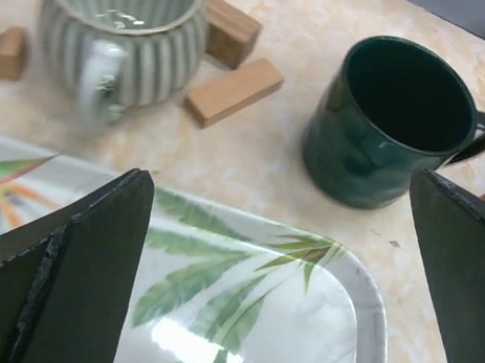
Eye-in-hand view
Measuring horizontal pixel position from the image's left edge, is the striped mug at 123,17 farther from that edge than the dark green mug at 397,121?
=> no
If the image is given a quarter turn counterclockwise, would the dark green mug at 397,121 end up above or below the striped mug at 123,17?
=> above
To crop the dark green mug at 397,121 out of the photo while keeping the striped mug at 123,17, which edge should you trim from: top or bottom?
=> bottom
